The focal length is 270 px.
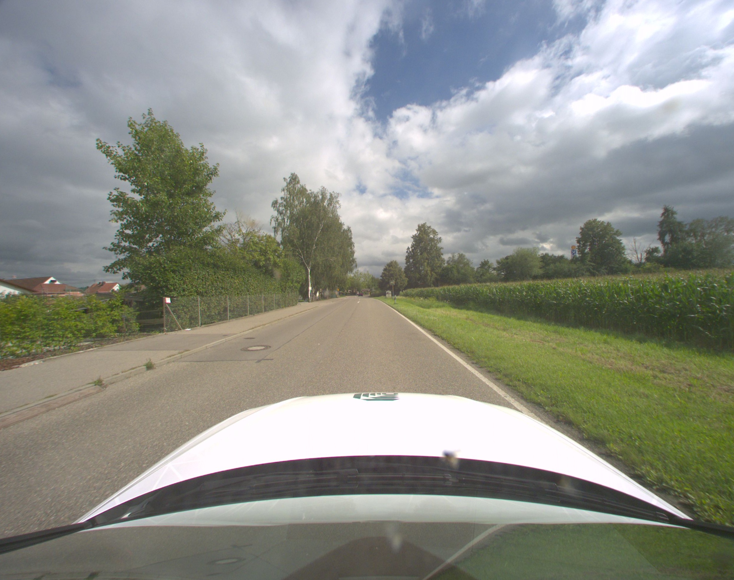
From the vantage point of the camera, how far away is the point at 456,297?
2709 cm

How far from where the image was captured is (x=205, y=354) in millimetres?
6806

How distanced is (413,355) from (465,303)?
21.1 metres

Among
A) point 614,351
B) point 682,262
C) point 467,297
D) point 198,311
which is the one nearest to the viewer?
point 614,351

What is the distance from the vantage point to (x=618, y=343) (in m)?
7.04

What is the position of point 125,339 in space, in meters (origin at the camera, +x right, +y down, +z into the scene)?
(-7.35, 1.49, 8.19)

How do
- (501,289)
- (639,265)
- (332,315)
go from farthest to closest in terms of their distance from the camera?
(639,265) > (501,289) > (332,315)

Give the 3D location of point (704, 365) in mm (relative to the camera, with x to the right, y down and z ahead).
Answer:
(5793, 1327, 4780)

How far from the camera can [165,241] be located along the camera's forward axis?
1269 cm

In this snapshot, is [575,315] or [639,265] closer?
[575,315]

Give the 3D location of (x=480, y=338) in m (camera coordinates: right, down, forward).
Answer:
(3.07, 1.39, 7.74)

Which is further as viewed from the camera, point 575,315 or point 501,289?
point 501,289

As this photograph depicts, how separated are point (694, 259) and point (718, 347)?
97790mm

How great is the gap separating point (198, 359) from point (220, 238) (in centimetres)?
951

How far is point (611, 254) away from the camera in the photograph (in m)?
76.5

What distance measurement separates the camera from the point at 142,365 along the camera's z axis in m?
5.44

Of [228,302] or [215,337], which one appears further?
[228,302]

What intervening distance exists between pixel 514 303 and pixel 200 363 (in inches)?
650

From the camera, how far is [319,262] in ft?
122

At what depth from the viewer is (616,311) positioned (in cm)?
985

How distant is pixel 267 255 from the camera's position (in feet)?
62.4

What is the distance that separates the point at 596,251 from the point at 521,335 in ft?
299

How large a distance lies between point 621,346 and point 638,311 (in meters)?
3.48
